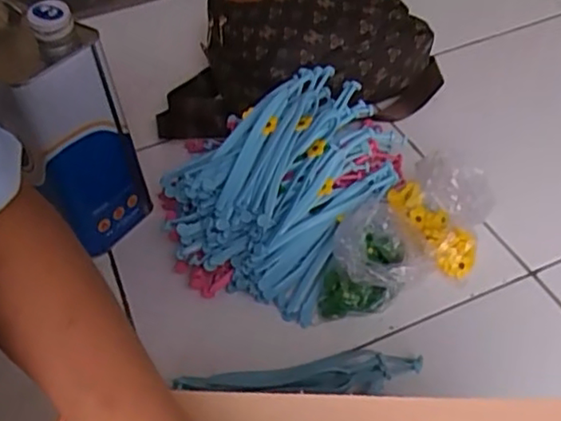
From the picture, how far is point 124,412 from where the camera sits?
0.27m

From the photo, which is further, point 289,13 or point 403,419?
point 289,13

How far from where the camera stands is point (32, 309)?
297 millimetres

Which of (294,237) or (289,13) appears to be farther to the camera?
(289,13)

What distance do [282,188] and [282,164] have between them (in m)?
0.03

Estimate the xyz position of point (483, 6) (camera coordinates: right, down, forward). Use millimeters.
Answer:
(392, -393, 1200)

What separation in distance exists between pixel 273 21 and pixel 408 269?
35.8cm

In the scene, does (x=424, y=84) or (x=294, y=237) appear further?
(x=424, y=84)

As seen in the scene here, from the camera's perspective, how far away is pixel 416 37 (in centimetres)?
75.9

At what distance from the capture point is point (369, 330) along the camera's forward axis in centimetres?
63.4

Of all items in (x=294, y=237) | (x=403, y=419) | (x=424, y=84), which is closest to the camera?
(x=403, y=419)

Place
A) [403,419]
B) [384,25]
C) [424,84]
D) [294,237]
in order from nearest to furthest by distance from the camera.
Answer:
[403,419] < [294,237] < [384,25] < [424,84]

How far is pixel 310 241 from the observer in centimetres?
66.0

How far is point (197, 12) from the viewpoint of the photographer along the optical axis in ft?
3.58

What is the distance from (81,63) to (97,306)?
1.156 ft

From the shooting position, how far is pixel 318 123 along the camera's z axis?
64.8 centimetres

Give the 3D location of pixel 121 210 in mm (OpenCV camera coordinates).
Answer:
(-179, -1, 714)

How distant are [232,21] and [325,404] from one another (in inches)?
23.12

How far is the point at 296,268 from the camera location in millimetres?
660

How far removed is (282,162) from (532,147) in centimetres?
62.0

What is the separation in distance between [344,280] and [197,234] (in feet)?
0.52

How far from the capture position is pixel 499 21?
1207 mm

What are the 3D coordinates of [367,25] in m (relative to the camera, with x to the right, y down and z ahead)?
(0.104, -0.222, 0.749)
